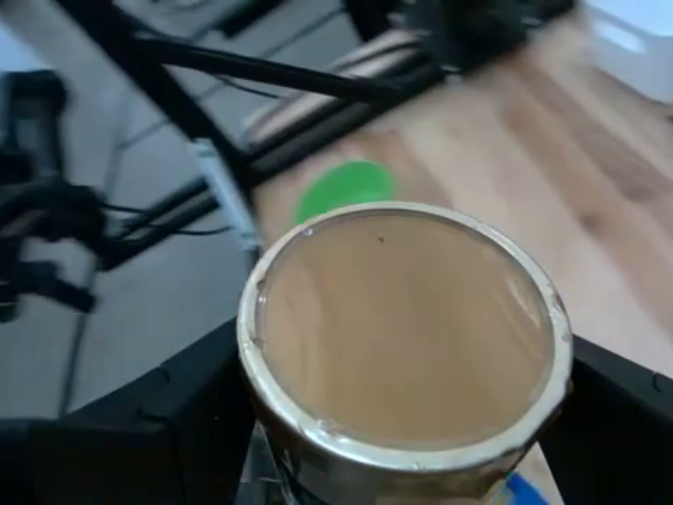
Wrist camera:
What distance separates the round tin can seen at (401,330) from the camera, in inches? A rough figure will do. Leave out the unit.
=> 3
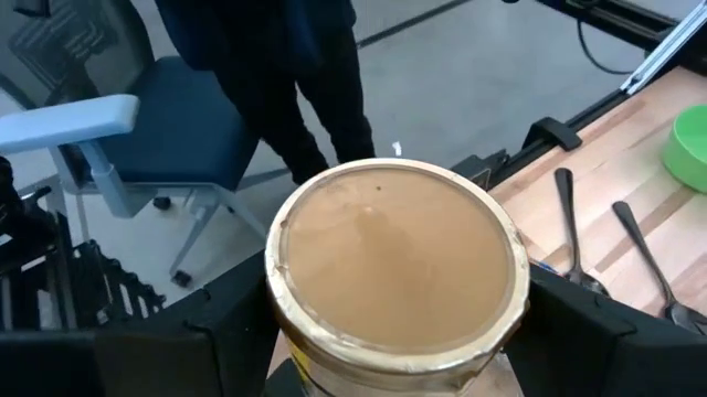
What distance separates the spot at pixel (241,231) from the camera, in inches? A rough figure will do. Leave out the unit.
=> 57
